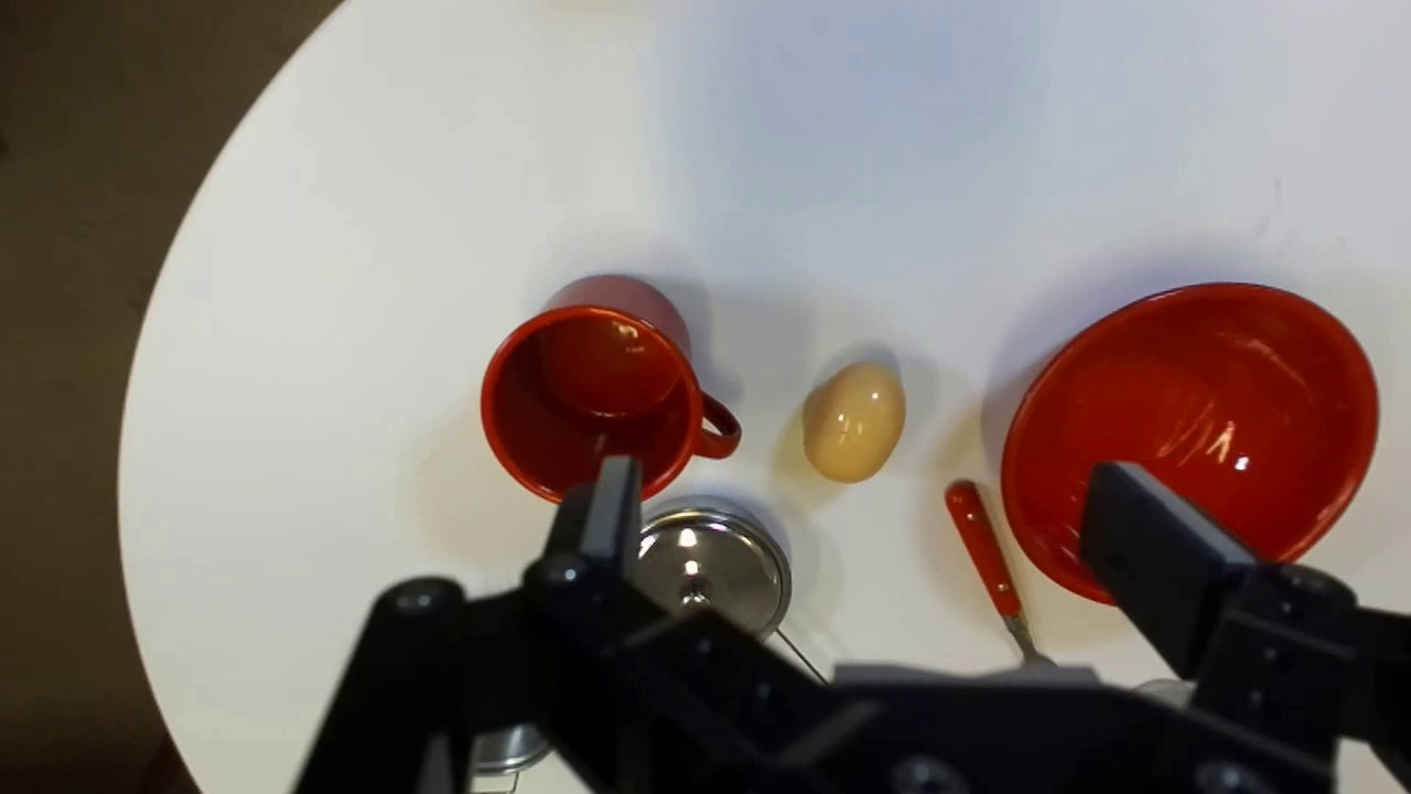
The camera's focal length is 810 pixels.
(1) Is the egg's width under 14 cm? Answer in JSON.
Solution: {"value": true}
